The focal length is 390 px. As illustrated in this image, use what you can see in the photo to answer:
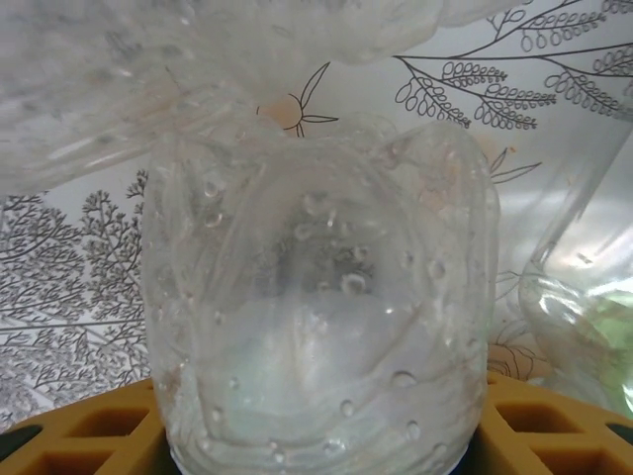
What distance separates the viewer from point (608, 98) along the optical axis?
0.091m

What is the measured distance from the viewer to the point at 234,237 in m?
0.063

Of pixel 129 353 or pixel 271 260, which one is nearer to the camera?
pixel 271 260

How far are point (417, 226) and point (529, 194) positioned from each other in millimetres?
53

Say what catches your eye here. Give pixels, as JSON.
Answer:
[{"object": "clear bottle", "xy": [316, 297]}]

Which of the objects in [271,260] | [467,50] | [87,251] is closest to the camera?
[271,260]

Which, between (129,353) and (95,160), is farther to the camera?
(129,353)

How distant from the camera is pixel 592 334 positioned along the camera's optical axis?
10.9 centimetres

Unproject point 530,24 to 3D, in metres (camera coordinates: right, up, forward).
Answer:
(0.049, 0.048, 0.086)

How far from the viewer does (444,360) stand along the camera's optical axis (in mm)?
60

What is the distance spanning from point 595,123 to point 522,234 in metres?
0.031

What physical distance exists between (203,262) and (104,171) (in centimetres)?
5.8

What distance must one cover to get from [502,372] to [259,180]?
99 millimetres

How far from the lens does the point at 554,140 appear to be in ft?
0.310

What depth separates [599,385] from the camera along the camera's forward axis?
0.355 ft

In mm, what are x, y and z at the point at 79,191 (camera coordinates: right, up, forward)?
(-63, 12, 104)

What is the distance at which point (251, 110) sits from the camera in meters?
0.095

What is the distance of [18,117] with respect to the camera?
3.86 inches
